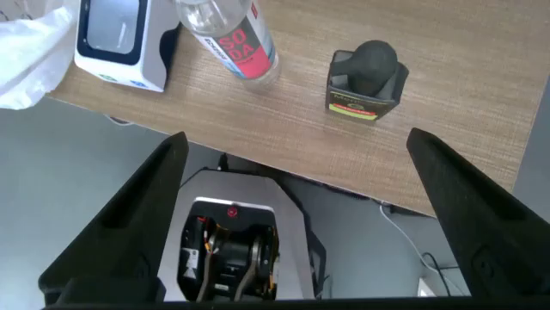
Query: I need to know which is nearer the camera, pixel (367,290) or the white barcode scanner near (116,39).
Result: The white barcode scanner near (116,39).
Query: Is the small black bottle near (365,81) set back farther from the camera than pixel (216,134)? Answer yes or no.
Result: No.
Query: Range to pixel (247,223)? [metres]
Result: 0.882 m.
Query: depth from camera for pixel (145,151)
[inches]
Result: 45.2 in.
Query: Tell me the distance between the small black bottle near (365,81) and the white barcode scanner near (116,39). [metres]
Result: 0.283 m.
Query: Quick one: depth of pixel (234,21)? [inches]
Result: 7.6 in.
